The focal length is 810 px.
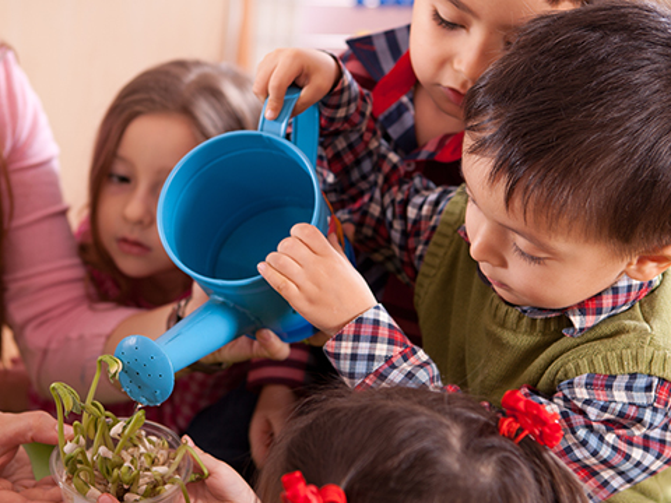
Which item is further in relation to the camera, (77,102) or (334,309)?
(77,102)

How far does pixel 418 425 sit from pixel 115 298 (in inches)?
30.3

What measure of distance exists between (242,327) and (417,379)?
16 centimetres

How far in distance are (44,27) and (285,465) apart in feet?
6.59

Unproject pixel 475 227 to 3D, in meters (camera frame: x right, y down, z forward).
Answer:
(0.12, -0.02, 0.72)

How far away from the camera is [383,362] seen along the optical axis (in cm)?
72

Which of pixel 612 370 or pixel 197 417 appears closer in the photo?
pixel 612 370

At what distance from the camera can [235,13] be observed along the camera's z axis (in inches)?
98.7

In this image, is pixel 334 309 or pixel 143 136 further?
pixel 143 136

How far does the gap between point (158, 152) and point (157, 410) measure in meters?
0.38

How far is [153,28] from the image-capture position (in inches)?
94.9

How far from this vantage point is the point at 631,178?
626 millimetres

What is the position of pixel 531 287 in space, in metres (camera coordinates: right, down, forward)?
(0.17, 0.03, 0.71)

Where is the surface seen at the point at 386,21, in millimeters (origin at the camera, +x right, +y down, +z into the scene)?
(160, -723, 2566)

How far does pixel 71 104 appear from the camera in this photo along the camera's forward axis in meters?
2.40

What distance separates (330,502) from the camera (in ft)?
1.74

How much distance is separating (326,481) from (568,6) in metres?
0.49

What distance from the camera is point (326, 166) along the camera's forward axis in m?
0.98

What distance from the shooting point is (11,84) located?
113 centimetres

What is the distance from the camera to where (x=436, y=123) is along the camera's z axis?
0.96 meters

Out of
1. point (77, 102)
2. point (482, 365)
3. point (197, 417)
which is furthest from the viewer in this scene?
point (77, 102)

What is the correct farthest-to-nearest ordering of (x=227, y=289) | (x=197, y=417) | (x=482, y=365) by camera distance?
1. (x=197, y=417)
2. (x=482, y=365)
3. (x=227, y=289)

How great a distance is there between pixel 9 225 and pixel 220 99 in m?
0.34
